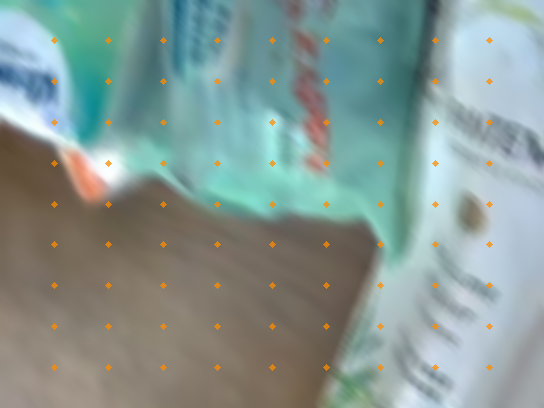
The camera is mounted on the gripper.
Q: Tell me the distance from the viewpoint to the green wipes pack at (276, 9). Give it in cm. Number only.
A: 18.3
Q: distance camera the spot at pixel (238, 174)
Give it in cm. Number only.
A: 20.1
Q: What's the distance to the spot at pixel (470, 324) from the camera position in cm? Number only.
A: 16.7
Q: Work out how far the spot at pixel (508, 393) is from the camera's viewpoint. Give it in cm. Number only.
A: 17.2
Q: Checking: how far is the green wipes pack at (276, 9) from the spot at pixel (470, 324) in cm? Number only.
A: 7.6
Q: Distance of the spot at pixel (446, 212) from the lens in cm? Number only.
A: 17.5
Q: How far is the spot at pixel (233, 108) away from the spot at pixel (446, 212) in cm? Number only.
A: 5.2
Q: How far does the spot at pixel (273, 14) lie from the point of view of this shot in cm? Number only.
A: 18.3
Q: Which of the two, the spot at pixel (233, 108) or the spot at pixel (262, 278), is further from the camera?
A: spot at pixel (262, 278)
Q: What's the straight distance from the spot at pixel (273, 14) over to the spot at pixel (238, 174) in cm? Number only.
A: 3.8
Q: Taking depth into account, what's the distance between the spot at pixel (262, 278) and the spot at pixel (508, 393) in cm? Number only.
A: 9.3
